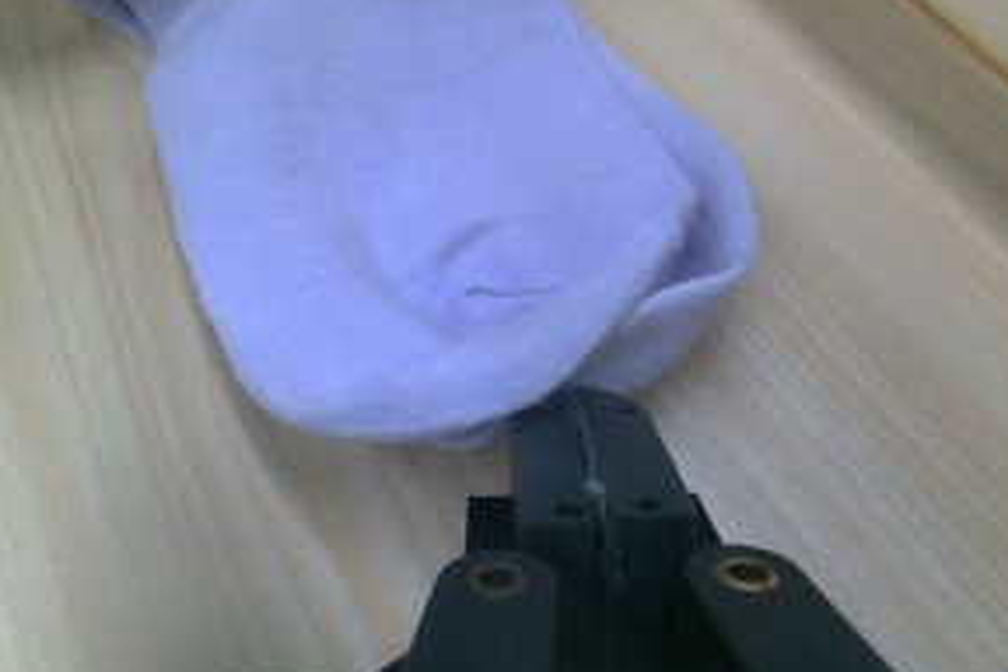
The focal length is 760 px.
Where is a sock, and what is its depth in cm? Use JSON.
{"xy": [463, 215], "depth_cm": 11.3}
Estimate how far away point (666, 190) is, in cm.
10.6
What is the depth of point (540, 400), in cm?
8.9
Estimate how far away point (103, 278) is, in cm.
13.3
